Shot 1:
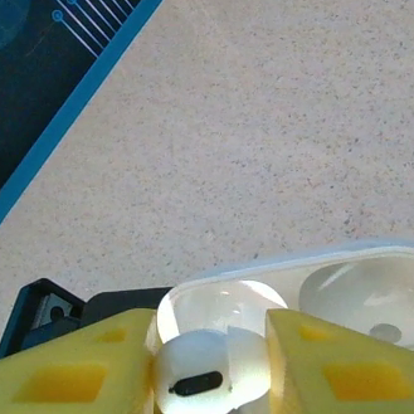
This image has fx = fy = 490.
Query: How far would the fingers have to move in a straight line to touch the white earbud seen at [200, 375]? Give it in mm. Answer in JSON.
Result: {"value_mm": 12}
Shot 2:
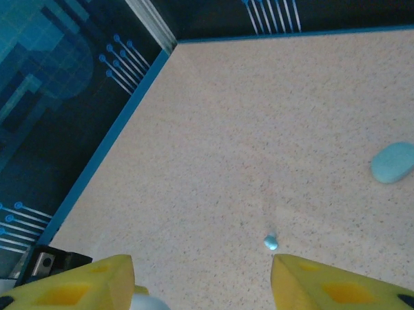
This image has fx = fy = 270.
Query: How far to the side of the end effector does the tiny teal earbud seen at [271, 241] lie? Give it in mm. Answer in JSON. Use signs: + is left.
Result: {"left_mm": -105}
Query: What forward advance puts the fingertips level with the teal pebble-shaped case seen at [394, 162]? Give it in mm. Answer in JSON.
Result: {"value_mm": 252}
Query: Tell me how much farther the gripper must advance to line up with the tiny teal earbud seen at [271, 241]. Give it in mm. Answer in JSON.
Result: {"value_mm": 241}
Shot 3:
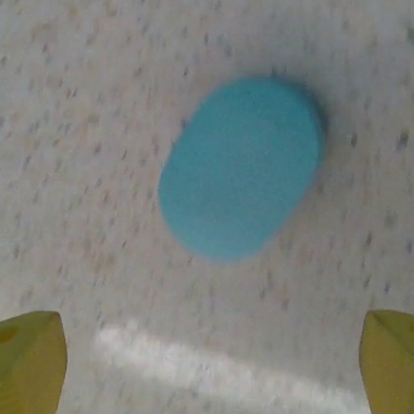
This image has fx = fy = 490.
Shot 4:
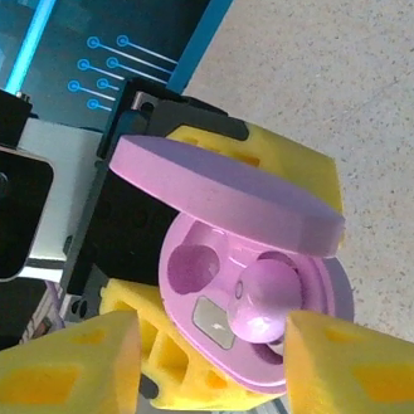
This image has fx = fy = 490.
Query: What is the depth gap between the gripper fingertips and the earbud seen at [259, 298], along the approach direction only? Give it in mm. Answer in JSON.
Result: {"value_mm": 16}
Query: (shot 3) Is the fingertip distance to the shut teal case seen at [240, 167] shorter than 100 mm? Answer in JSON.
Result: {"value": true}
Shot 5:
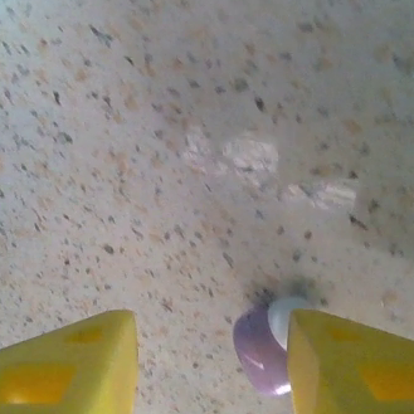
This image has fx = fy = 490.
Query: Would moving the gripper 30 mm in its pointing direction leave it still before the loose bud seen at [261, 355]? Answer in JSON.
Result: {"value": false}
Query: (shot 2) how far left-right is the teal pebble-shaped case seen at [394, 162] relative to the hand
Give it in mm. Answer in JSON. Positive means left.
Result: {"left_mm": -256}
